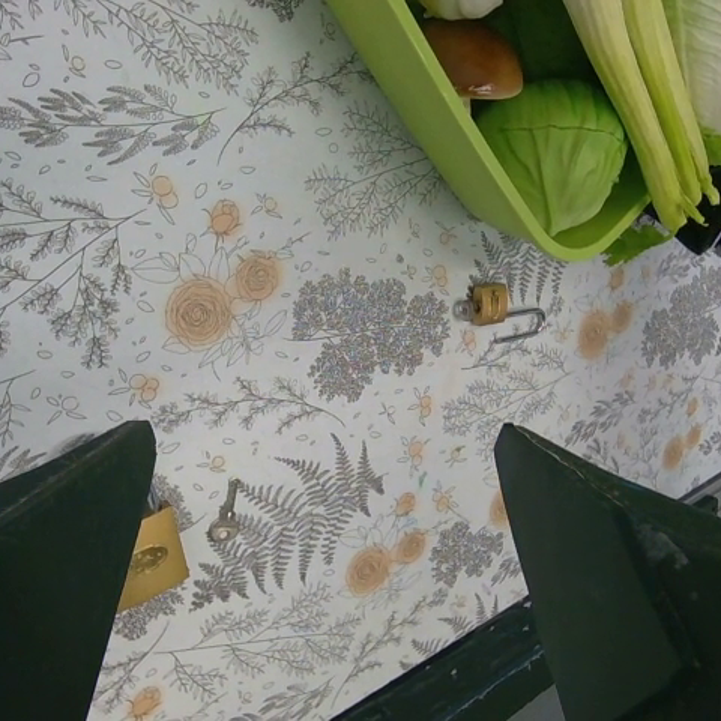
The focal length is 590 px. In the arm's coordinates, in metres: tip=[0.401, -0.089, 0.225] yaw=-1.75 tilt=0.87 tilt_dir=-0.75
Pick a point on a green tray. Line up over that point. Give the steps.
Green tray: at (383, 30)
Going straight down, the gripper lands at: (128, 341)
Gap right in the image ≈ 0.118 m
Gap up in the image ≈ 0.159 m
Image right, in the arm's axes = (cos(yaw), sin(yaw)) = (cos(-1.75), sin(-1.75)) = (-0.178, -0.984)
Image up, in the arm's axes = (-sin(yaw), cos(yaw)) = (0.984, -0.178)
Move = gap right × image right + gap up × image up = 0.118 × (-0.178, -0.984) + 0.159 × (0.984, -0.178) = (0.135, -0.144) m
Target = tip + move = (0.401, -0.089) + (0.135, -0.144) = (0.536, -0.233) m
Length of the move = √(0.135² + (-0.144)²) = 0.197 m
Lined up before the move (within 0.02 m)? 0.197 ≥ 0.02, so no
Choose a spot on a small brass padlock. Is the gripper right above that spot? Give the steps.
Small brass padlock: at (156, 567)
Going straight down, the gripper lands at: (128, 341)
Gap right in the image ≈ 0.006 m
Gap up in the image ≈ -0.131 m
Image right, in the arm's axes = (cos(yaw), sin(yaw)) = (cos(-1.75), sin(-1.75)) = (-0.178, -0.984)
Image up, in the arm's axes = (-sin(yaw), cos(yaw)) = (0.984, -0.178)
Move = gap right × image right + gap up × image up = 0.006 × (-0.178, -0.984) + (-0.131) × (0.984, -0.178) = (-0.130, 0.017) m
Target = tip + move = (0.401, -0.089) + (-0.130, 0.017) = (0.271, -0.072) m
Length of the move = √((-0.130)² + 0.017²) = 0.131 m
Lined up (within 0.02 m)? 0.131 ≥ 0.02, so no
